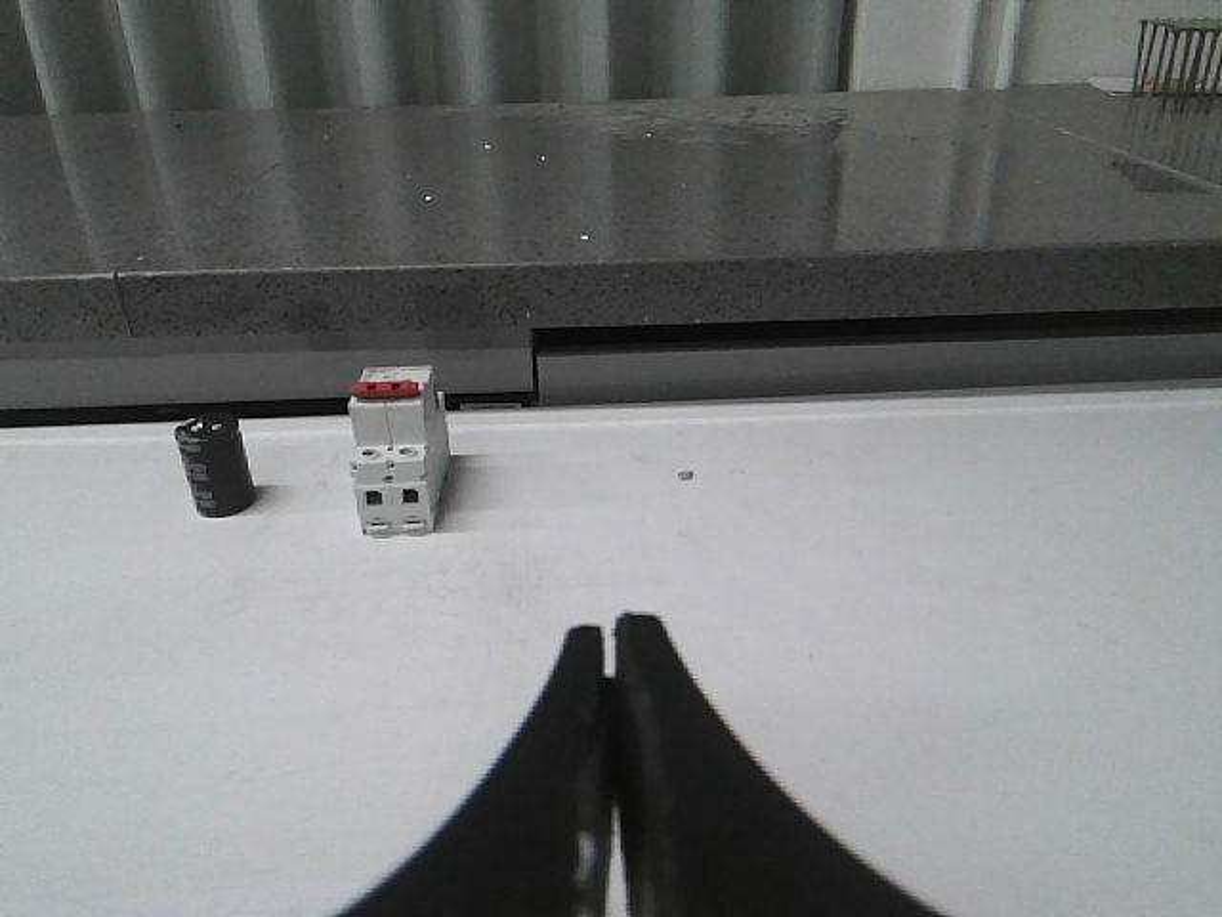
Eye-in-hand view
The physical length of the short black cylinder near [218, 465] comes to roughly fifty-three millimetres.
